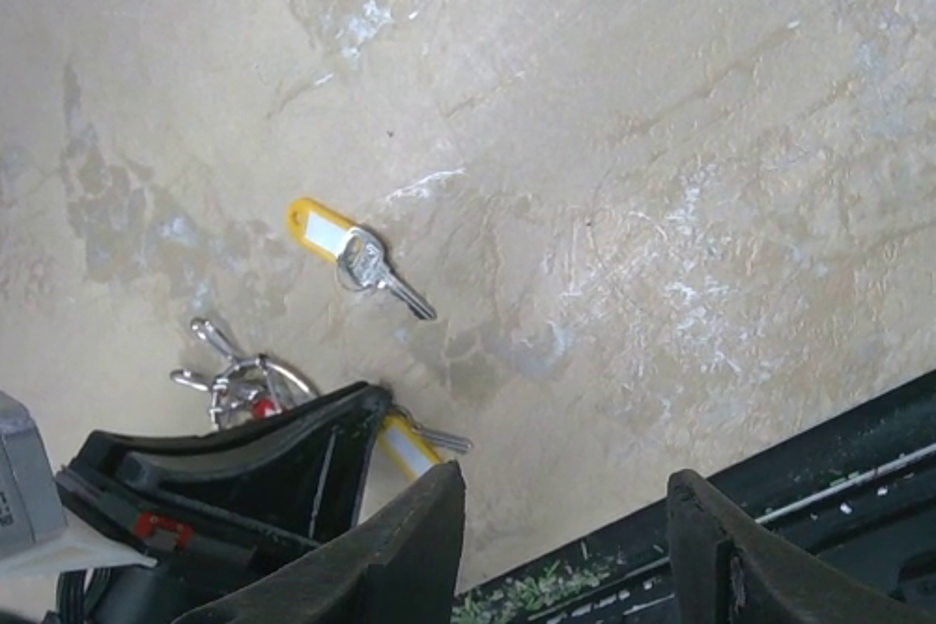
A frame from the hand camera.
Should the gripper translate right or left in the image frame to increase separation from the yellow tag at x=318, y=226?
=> right
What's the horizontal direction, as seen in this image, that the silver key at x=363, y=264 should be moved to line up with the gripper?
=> right
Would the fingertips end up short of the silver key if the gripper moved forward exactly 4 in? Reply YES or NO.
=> YES
